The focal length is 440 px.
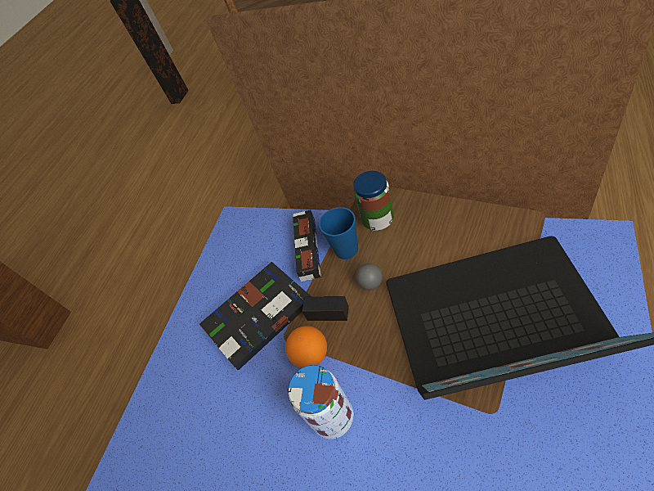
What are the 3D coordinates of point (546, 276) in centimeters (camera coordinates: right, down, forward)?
(42.7, 6.0, 86.5)

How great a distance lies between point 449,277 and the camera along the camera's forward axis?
2.998 feet

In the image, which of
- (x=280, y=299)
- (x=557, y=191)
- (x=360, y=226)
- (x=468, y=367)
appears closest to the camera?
(x=468, y=367)

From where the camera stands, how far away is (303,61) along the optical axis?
3.752ft

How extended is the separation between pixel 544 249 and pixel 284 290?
0.546 meters

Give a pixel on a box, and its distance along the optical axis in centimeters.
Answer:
(306, 246), 101.7 centimeters

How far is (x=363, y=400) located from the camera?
816 millimetres

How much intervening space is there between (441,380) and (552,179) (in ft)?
2.502

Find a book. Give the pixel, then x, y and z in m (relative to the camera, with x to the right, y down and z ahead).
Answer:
[254, 314], at (-0.156, 0.149, 0.961)

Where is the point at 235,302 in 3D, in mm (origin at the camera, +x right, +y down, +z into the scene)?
(-203, 127, 992)

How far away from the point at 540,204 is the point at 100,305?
187.1 cm

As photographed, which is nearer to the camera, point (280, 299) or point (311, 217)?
point (280, 299)

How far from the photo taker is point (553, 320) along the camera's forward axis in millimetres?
809

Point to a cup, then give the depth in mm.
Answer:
(338,225), 1012 mm

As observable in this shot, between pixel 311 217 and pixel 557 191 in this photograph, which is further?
pixel 557 191

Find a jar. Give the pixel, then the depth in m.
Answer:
(374,200), 0.960 m

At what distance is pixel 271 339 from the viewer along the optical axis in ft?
3.065

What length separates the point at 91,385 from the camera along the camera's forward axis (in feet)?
5.886

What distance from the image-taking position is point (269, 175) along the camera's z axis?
91.12 inches

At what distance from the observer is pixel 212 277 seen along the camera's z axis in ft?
3.538

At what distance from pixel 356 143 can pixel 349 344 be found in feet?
2.183
